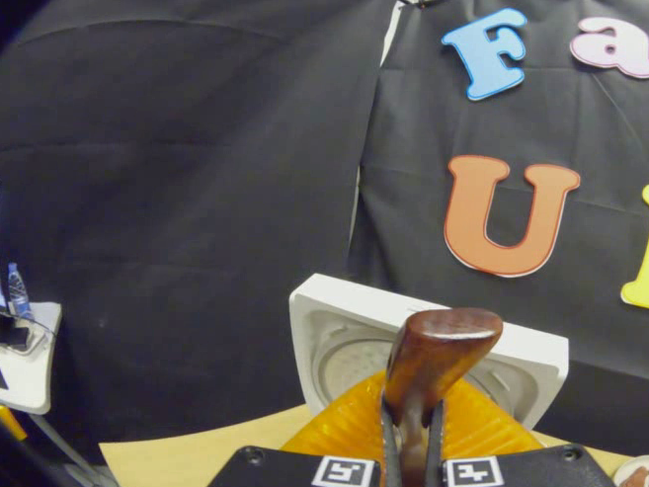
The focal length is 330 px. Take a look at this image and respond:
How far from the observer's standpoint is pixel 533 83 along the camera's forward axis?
1.990ft

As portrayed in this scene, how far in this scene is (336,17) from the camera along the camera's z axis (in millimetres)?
798

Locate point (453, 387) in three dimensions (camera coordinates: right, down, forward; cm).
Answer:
(4.9, 6.7, 10.9)

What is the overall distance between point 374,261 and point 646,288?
738 mm

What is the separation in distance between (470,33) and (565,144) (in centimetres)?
49.4

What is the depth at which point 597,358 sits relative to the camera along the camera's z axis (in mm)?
456

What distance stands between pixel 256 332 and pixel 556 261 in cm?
86.7

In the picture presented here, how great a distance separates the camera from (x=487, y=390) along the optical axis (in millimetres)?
209

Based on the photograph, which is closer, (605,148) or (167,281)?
(605,148)

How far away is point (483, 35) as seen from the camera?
2.134ft

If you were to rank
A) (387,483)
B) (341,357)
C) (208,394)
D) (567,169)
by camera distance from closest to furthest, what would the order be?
(387,483), (341,357), (567,169), (208,394)

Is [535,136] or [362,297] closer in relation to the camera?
[362,297]

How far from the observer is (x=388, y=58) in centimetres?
88.7

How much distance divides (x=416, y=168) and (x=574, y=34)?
68.9cm

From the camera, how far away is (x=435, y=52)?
77.4 centimetres

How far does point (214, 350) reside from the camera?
3.332ft

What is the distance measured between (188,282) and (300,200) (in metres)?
0.499

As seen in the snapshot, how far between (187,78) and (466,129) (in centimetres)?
91.5

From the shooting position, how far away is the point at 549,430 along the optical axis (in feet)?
1.622

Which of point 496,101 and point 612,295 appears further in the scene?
point 496,101

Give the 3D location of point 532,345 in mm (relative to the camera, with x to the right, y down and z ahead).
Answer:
(138, 82, 174)

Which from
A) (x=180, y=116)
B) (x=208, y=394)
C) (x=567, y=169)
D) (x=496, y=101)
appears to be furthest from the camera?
(x=208, y=394)

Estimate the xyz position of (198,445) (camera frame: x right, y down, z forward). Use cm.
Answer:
(-26.9, 40.4, 43.9)
